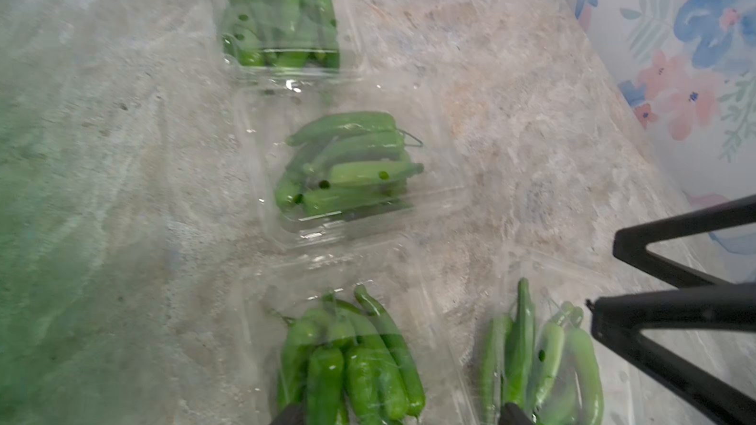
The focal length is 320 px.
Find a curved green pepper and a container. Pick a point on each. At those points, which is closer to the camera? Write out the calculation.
Curved green pepper: at (379, 316), depth ~ 24.7 cm
Container: at (271, 111), depth ~ 30.6 cm
Comparison: 24.7 < 30.6
Closer: curved green pepper
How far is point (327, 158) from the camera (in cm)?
26.2
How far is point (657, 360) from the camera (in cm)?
10.6
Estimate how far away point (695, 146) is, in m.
0.518
